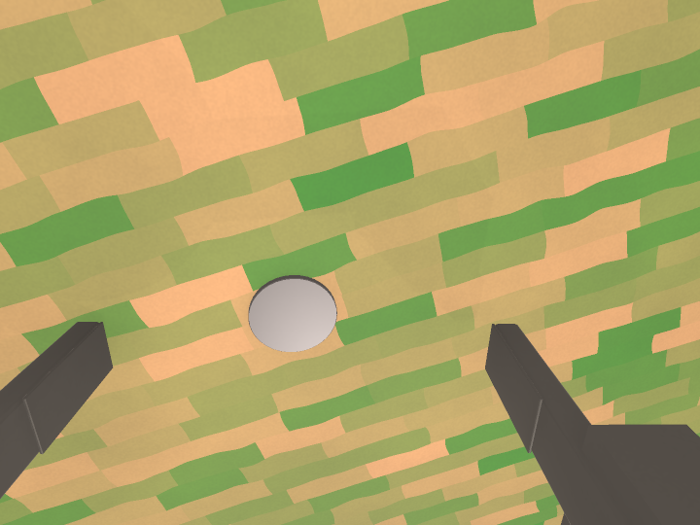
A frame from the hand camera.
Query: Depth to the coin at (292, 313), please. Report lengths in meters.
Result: About 0.118 m
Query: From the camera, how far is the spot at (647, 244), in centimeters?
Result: About 12.8 cm
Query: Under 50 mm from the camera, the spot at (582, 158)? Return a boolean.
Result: False
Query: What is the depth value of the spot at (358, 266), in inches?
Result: About 4.6 in
